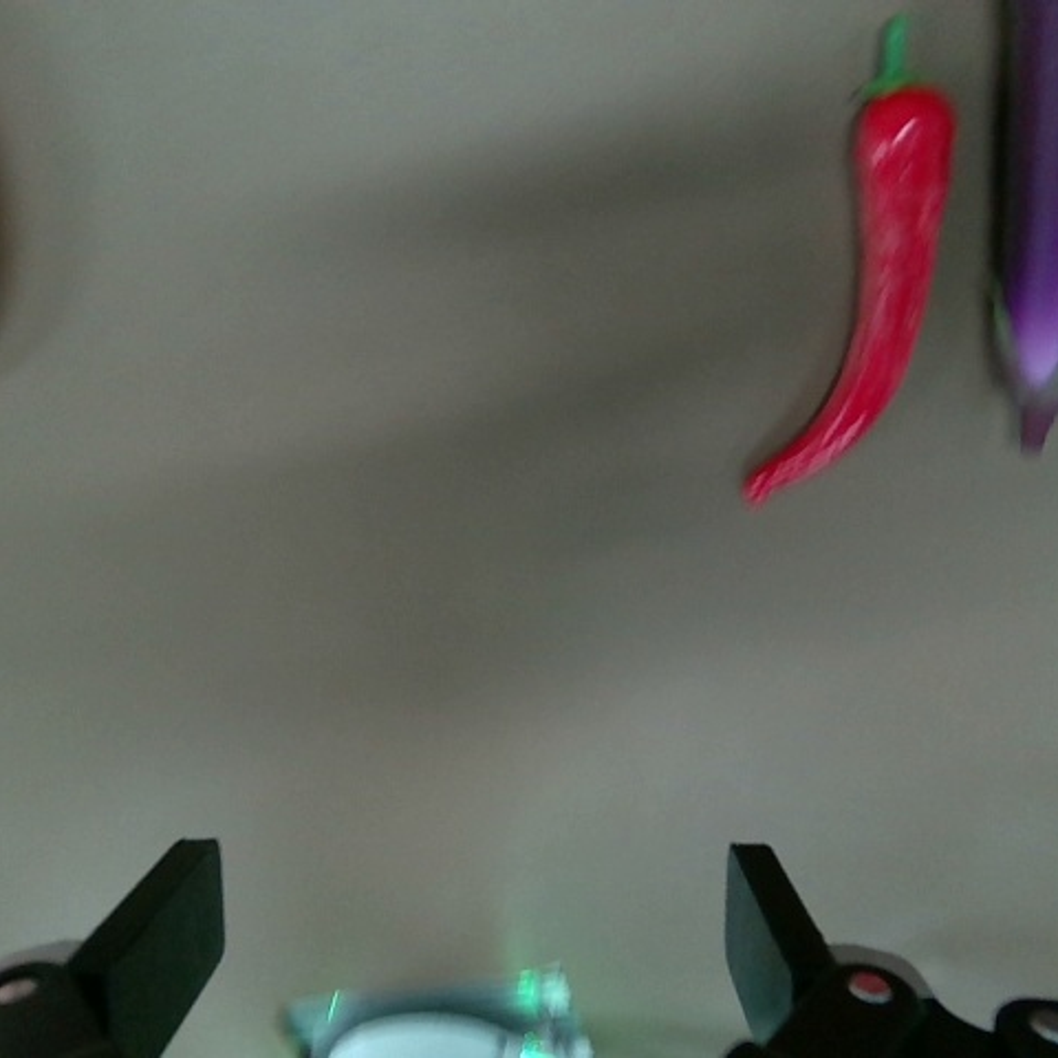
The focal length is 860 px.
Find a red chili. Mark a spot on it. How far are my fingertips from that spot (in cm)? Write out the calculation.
Where the fingertips would meet: at (477, 861), depth ≈ 16.4 cm
Red chili: at (904, 142), depth ≈ 27.2 cm
Ahead = object depth − fingertip depth = 27.2 − 16.4 = 10.8 cm
Right of the fingertips ≈ 13.0 cm
Down from the fingertips ≈ -18.9 cm
Distance = √(ahead² + right² + down²) = √(10.8² + 13.0² + (-18.9)²) = 25.4 cm
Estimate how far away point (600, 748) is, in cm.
44.1
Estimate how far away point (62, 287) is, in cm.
31.2
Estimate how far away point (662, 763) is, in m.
0.448
